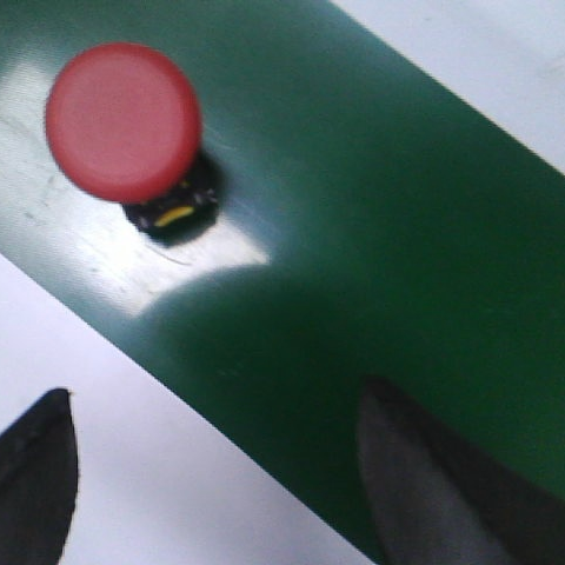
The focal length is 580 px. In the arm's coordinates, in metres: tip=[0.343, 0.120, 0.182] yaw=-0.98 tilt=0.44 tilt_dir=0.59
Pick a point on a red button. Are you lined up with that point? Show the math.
Red button: at (123, 111)
Spot straight below the gripper: (224, 379)
Offset right in the picture: about -0.020 m
Offset up in the picture: about 0.064 m
Picture right, in the arm's axes = (cos(yaw), sin(yaw)) = (cos(-0.98), sin(-0.98)) = (0.557, -0.830)
Picture up, in the arm's axes = (-sin(yaw), cos(yaw)) = (0.830, 0.557)
Move = offset right * picture right + offset up * picture up = -0.020 * (0.557, -0.830) + 0.064 * (0.830, 0.557) = (0.042, 0.052) m
Target = tip + move = (0.343, 0.120) + (0.042, 0.052) = (0.385, 0.172) m
Length of the move = sqrt(0.042^2 + 0.052^2) = 0.067 m
Lined up (within 0.02 m)? 0.067 >= 0.02, so no
